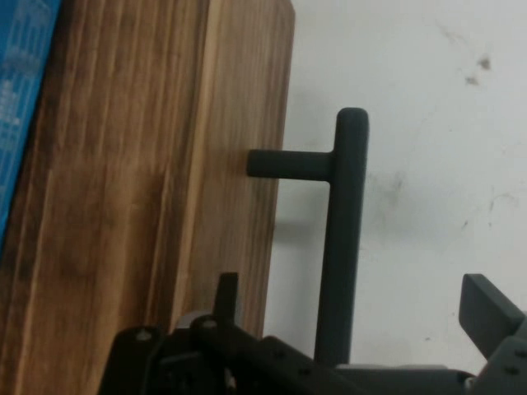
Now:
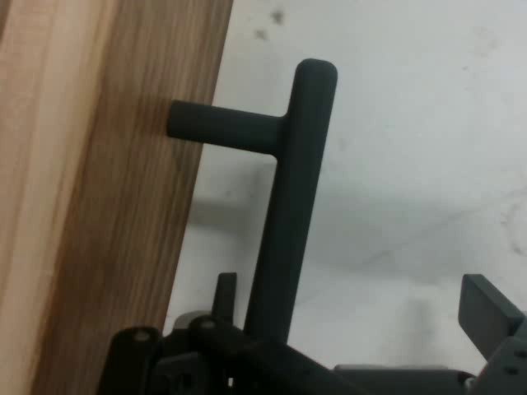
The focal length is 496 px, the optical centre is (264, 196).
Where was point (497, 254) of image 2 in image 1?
out of view
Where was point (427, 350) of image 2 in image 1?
out of view
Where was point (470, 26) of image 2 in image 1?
out of view
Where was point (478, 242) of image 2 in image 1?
out of view
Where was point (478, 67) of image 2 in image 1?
out of view
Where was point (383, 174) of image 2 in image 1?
out of view
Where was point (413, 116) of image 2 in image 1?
out of view
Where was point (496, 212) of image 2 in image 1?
out of view
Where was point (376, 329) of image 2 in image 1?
out of view
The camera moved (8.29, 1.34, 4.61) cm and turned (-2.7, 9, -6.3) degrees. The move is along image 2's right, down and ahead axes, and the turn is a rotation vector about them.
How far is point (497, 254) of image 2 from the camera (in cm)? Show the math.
Match in image 1: out of view, so can't triangulate
Depth by eye: about 22.9 cm
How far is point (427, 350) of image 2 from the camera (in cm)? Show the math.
Match in image 1: out of view, so can't triangulate
Depth by eye: about 22.8 cm
